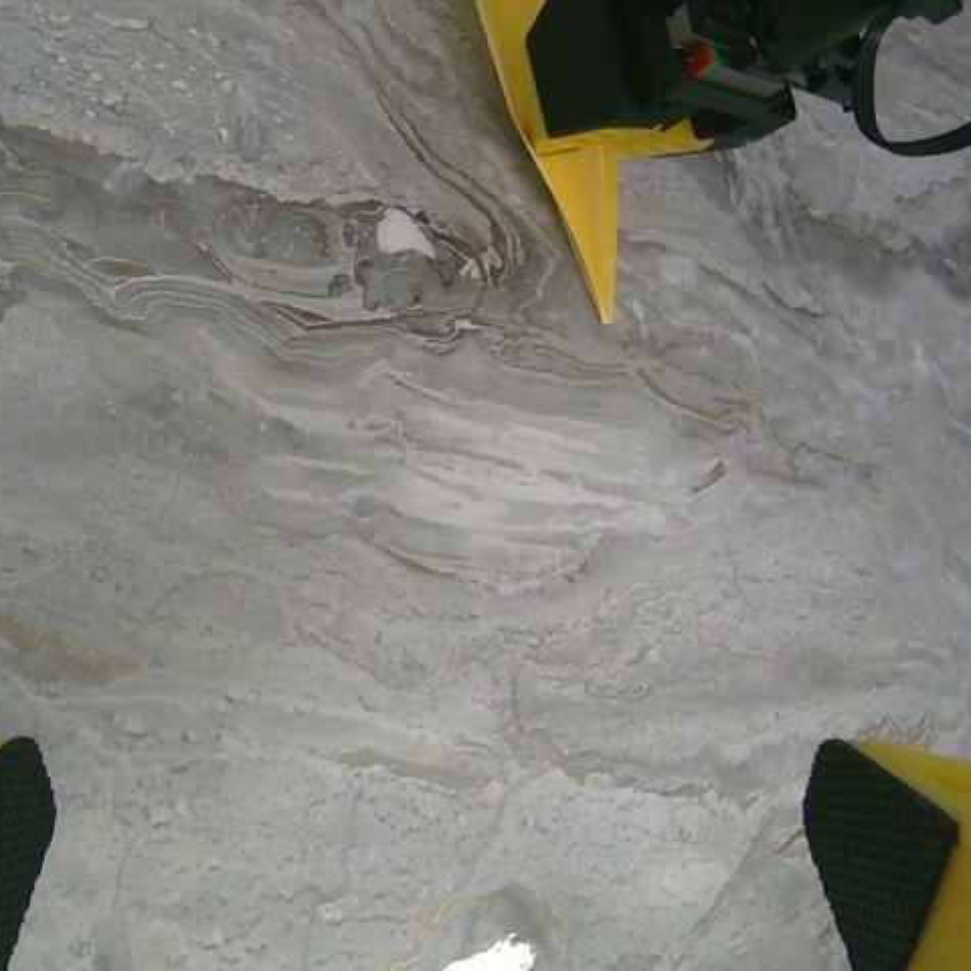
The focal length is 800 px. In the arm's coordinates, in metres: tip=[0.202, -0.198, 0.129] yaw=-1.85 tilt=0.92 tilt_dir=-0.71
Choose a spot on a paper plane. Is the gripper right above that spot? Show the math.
Paper plane: at (589, 193)
Spot straight below the gripper: (192, 786)
Offset right in the image ≈ 0.120 m
Offset up in the image ≈ 0.208 m
Image right, in the arm's axes = (cos(yaw), sin(yaw)) = (cos(-1.85), sin(-1.85)) = (-0.276, -0.961)
Image up, in the arm's axes = (-sin(yaw), cos(yaw)) = (0.961, -0.276)
Move = offset right * image right + offset up * image up = 0.120 * (-0.276, -0.961) + 0.208 * (0.961, -0.276) = (0.167, -0.173) m
Target = tip + move = (0.202, -0.198) + (0.167, -0.173) = (0.369, -0.371) m
Length of the move = sqrt(0.167^2 + (-0.173)^2) = 0.240 m
Lined up (within 0.02 m)? 0.240 >= 0.02, so no
